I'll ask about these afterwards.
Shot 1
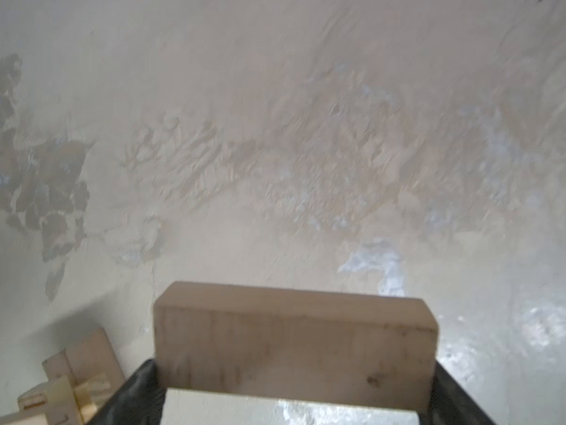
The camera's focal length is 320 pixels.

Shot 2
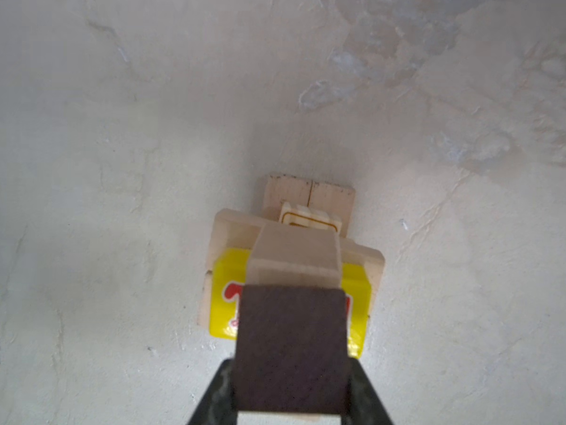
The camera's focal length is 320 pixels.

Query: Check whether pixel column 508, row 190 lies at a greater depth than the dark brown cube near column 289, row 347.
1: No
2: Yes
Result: 2: Yes
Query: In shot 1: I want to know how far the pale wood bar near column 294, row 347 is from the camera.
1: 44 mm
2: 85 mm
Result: 2: 85 mm
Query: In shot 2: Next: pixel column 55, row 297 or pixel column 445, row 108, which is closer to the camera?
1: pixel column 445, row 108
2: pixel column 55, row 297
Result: 1: pixel column 445, row 108
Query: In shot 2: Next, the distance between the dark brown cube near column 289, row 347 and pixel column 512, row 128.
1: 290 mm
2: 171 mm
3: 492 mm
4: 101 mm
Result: 2: 171 mm
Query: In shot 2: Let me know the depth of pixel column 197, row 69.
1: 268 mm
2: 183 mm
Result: 2: 183 mm
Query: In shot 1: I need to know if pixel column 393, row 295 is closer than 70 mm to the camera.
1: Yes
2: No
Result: 2: No
